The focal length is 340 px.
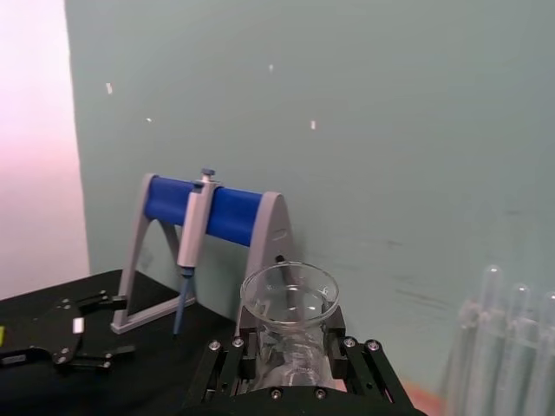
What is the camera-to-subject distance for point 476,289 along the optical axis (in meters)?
0.363

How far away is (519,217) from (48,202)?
109.3 centimetres

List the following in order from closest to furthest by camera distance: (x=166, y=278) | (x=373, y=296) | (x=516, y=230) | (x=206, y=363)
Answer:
1. (x=206, y=363)
2. (x=516, y=230)
3. (x=373, y=296)
4. (x=166, y=278)

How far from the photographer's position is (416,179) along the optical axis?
15.35 inches

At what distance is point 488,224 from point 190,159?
1.670ft

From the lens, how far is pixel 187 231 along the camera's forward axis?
464 millimetres

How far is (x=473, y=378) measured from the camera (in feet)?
1.215

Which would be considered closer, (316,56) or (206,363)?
(206,363)

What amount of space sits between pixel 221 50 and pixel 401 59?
311 millimetres

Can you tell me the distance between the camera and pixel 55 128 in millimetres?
949

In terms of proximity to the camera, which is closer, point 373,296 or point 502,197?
point 502,197

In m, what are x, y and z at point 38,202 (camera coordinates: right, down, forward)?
(-0.666, -0.017, 0.951)

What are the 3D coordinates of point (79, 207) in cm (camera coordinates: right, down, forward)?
(-59.5, -0.2, 102.9)

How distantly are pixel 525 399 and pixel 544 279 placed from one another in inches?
5.01

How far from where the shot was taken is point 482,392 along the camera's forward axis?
368mm

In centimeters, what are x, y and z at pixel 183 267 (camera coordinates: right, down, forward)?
(-12.5, 8.1, 46.5)

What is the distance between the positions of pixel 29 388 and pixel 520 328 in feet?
1.920

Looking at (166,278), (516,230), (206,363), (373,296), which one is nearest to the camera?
(206,363)

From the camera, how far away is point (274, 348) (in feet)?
0.472

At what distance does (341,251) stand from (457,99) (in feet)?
0.760

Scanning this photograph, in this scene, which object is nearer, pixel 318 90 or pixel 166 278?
pixel 318 90

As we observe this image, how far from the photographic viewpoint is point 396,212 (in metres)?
0.411

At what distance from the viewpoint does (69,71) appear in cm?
95.0
